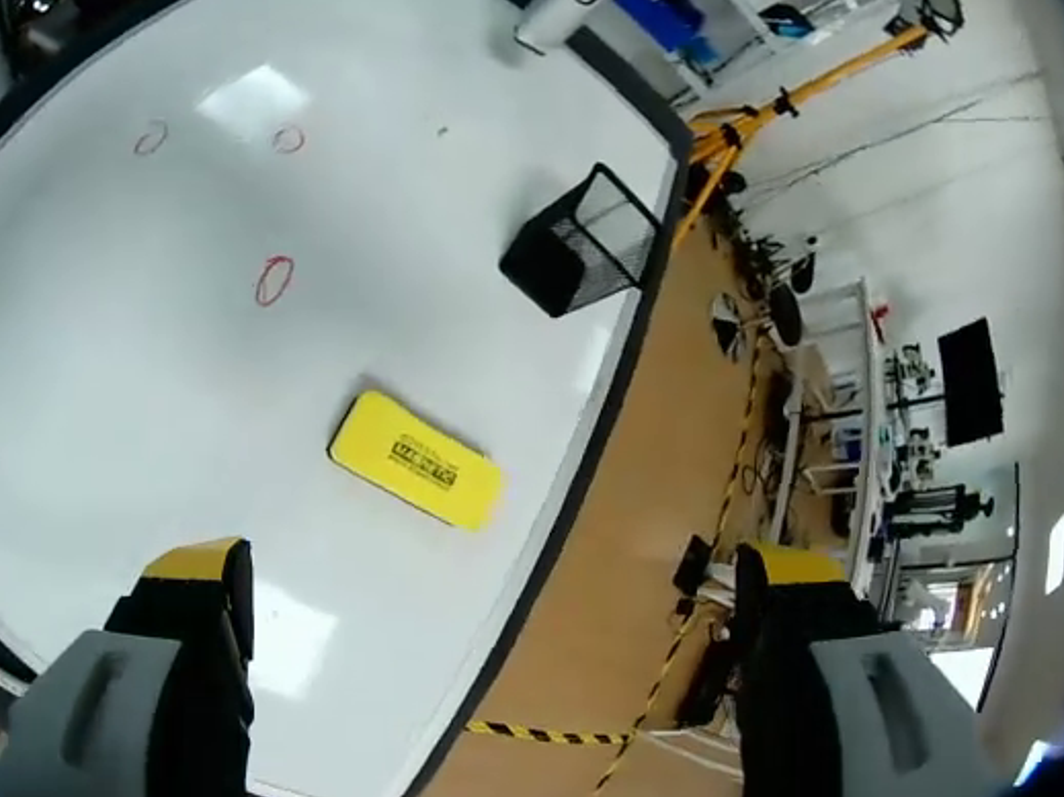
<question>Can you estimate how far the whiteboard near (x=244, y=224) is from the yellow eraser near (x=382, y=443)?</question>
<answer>~17.7 centimetres</answer>
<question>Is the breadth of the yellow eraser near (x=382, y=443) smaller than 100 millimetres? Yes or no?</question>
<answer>yes</answer>
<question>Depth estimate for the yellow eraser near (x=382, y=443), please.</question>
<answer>~24.8 centimetres</answer>
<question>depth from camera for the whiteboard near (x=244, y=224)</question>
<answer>~25.0 centimetres</answer>
